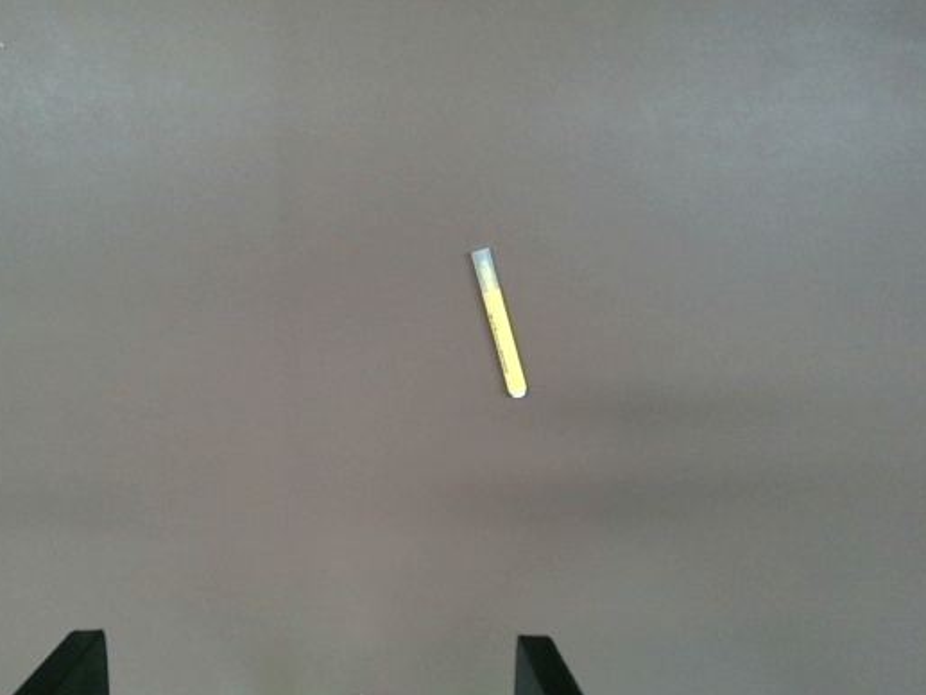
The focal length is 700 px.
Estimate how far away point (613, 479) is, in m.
0.635
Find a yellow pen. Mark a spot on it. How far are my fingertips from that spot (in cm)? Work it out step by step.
Where the fingertips would meet: pixel (318, 652), depth ≈ 16.4 cm
Yellow pen: pixel (486, 267), depth ≈ 58.5 cm
Ahead = object depth - fingertip depth = 58.5 - 16.4 = 42.1 cm
Right of the fingertips ≈ 11.3 cm
Down from the fingertips ≈ -17.2 cm
Straight-line distance = sqrt(ahead^2 + right^2 + down^2) = sqrt(42.1^2 + 11.3^2 + (-17.2)^2) = 46.9 cm
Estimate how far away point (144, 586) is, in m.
0.659
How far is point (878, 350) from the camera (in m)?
0.606
